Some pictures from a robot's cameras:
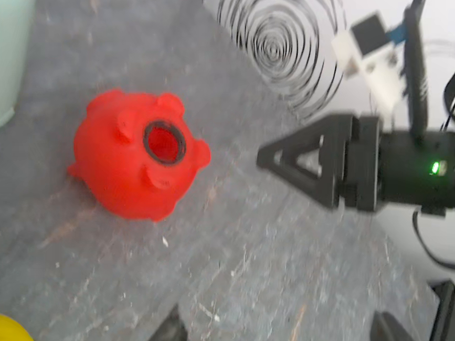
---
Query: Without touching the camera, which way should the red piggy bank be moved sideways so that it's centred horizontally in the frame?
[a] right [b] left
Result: [a] right
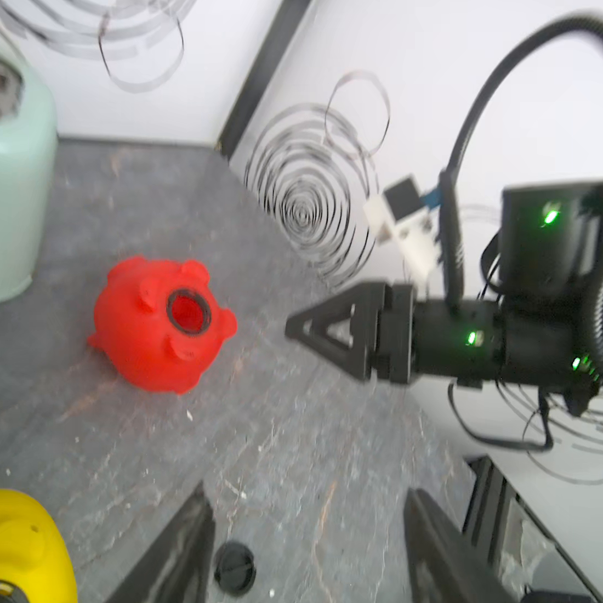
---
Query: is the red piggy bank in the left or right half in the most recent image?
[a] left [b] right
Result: [a] left
